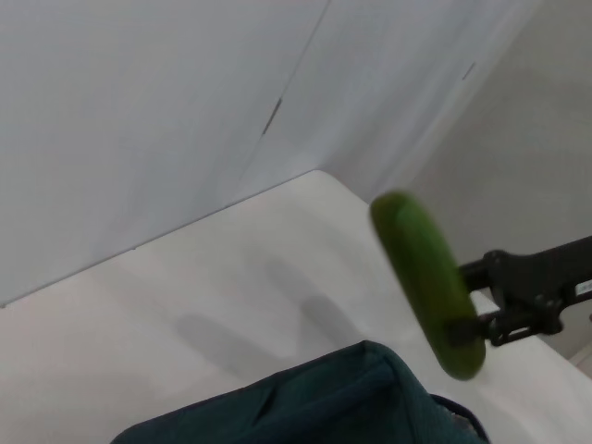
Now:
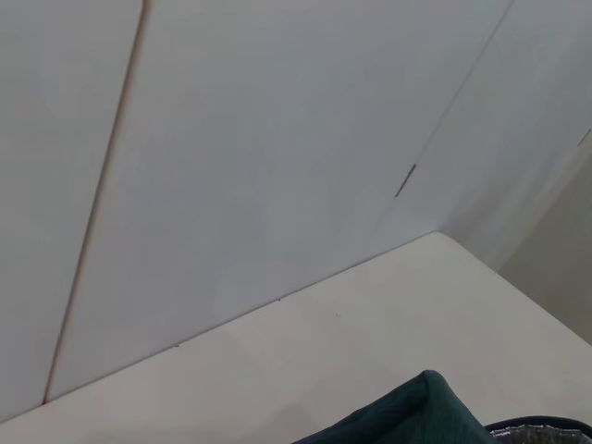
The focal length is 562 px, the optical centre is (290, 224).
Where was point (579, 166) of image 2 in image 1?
[467, 100]
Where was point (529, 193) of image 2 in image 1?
[416, 128]
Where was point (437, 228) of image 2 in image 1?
[318, 167]
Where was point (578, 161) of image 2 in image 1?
[465, 95]
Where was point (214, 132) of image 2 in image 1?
out of view
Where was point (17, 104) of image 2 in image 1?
out of view
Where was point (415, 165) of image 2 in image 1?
[281, 100]
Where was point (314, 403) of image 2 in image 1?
[168, 357]
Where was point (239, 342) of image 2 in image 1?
[84, 298]
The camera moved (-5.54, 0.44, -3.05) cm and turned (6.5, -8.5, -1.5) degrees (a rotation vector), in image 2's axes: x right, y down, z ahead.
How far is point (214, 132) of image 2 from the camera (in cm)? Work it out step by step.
Match in image 1: out of view, so can't triangulate
Estimated depth ~ 33.2 cm
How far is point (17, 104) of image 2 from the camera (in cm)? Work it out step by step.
Match in image 1: out of view, so can't triangulate
Estimated depth ~ 23.5 cm
